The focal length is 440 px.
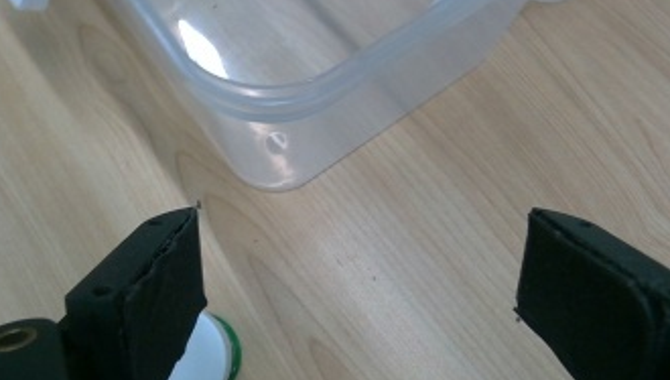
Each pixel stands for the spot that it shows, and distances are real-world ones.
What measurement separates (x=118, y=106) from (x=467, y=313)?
0.21 metres

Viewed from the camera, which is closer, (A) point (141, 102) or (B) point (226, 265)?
(B) point (226, 265)

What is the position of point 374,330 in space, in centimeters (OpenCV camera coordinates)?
(1.9, 6.6, 20.7)

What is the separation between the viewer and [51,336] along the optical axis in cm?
6.2

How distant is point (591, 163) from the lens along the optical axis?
0.812ft

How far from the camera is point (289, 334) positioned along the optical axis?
0.20 meters

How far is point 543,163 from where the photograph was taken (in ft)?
0.80

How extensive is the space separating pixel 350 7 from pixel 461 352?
201 millimetres

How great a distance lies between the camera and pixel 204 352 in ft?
0.48

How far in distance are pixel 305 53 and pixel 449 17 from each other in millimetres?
115

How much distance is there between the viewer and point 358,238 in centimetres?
22.1

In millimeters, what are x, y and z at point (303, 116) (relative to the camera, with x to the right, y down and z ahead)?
(-10, -23, 139)

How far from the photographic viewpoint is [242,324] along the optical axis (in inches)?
7.99

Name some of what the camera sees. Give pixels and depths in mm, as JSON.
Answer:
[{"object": "container", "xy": [199, 378], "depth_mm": 145}]

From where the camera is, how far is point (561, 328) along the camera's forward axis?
0.278ft

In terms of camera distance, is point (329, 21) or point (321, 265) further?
point (329, 21)

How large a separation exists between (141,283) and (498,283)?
192 mm

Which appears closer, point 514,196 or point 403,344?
point 403,344
